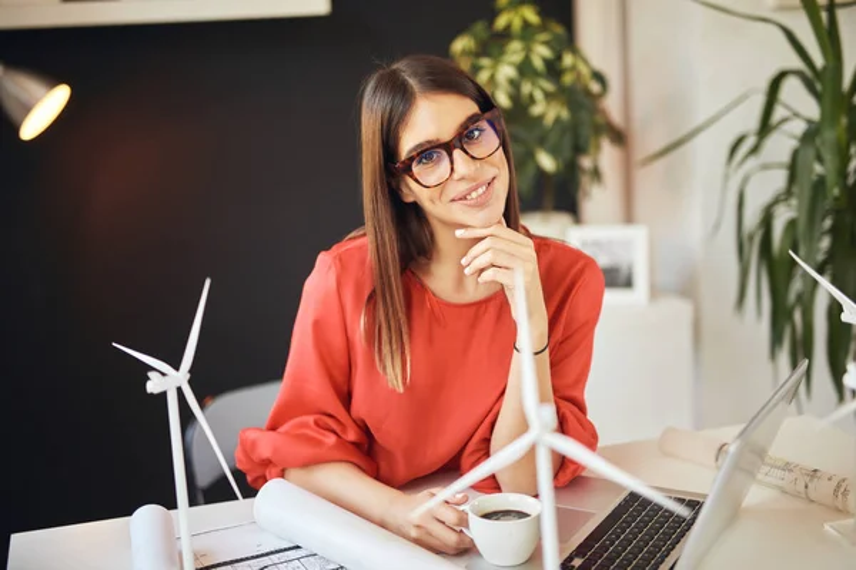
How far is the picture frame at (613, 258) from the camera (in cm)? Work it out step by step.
Endpoints: (564, 238), (649, 238)
Real size ≈ 28.6 cm
Apparent size = 649 - 564 = 85 px
Focal length ≈ 920 px
Distance from the camera = focal length * real size / apparent size = 920 * 28.6 / 85 = 309.6 cm
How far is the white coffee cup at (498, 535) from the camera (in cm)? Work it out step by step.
Endpoints: (467, 529), (539, 529)
Real size ≈ 9.3 cm
Apparent size = 539 - 467 = 72 px
Distance from the camera = focal length * real size / apparent size = 920 * 9.3 / 72 = 118.8 cm
